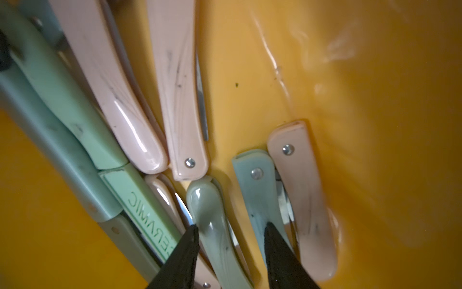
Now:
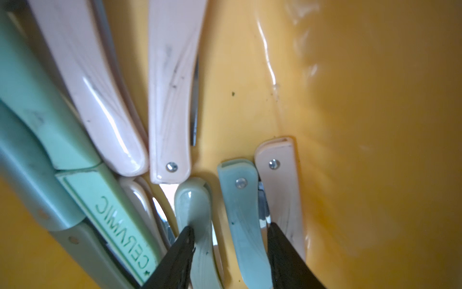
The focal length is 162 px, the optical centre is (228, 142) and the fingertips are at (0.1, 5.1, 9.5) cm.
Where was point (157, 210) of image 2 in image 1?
[180, 205]
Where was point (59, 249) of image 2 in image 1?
[107, 238]
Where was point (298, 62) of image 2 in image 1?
[295, 41]
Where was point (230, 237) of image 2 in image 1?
[251, 231]
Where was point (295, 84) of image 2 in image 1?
[297, 64]
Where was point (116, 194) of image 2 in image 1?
[142, 190]
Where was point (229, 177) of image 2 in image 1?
[244, 168]
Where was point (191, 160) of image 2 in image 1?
[207, 154]
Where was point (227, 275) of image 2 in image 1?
[254, 270]
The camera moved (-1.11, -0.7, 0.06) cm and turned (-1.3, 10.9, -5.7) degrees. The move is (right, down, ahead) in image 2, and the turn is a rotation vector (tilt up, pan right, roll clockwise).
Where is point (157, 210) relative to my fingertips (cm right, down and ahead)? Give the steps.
Match in image 1: (180, 205)
Lens distortion: small
With the camera's turn undone = (180, 205) rotated by (1.3, -10.9, 5.7) degrees = (138, 199)
Shift in x = 138 − 157 = -19 px
Pixels from centre = 138 − 228 = -90 px
Depth = (focal length × move right − pixels from centre × move ahead) ÷ shift = (162 × (-1.11) − (-90) × 0.06) ÷ (-19) = (-179.82 − (-5.4)) ÷ (-19) = -174.42 ÷ (-19) = 9.2 cm
Right of the camera ≈ -4.1 cm
Down from the camera ≈ 3.6 cm
Offset = (right, down, depth) − fingertips = (-4.1, 3.6, 9.2) − (0.1, 5.1, 9.5) = (-4.2, -1.5, -0.3) cm
Would the fingertips close on that exact spot? maybe
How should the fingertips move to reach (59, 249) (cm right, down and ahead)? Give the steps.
Match in image 1: (107, 238)
Lens distortion: small
With the camera's turn undone = (107, 238) rotated by (1.3, -10.9, 5.7) degrees = (41, 235)
Shift in x = 41 − 59 = -18 px
Pixels from centre = 41 − 228 = -187 px
Depth = (focal length × move right − pixels from centre × move ahead) ÷ shift = (162 × (-1.11) − (-187) × 0.06) ÷ (-18) = (-179.82 − (-11.22)) ÷ (-18) = -168.6 ÷ (-18) = 9.4 cm
Right of the camera ≈ -9.8 cm
Down from the camera ≈ 5.8 cm
Offset = (right, down, depth) − fingertips = (-9.8, 5.8, 9.4) − (0.1, 5.1, 9.5) = (-9.9, 0.7, -0.1) cm
Would the fingertips close on that exact spot? no
